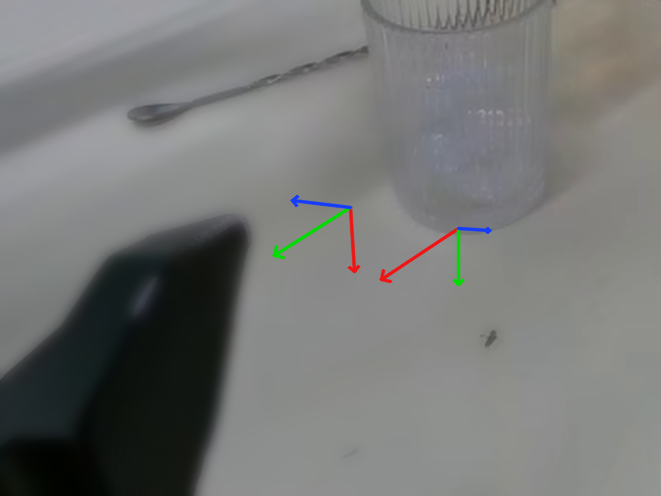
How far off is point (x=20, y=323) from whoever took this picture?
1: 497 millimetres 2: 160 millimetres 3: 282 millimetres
3: 282 millimetres
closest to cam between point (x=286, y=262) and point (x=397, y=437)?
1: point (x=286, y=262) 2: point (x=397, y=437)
2: point (x=397, y=437)
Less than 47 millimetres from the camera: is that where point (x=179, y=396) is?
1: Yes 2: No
2: No
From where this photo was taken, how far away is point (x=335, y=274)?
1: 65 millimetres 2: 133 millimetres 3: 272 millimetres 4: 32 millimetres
3: 272 millimetres
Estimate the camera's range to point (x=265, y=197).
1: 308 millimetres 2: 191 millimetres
1: 308 millimetres
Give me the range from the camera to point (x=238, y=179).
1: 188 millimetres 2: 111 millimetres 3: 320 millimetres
3: 320 millimetres
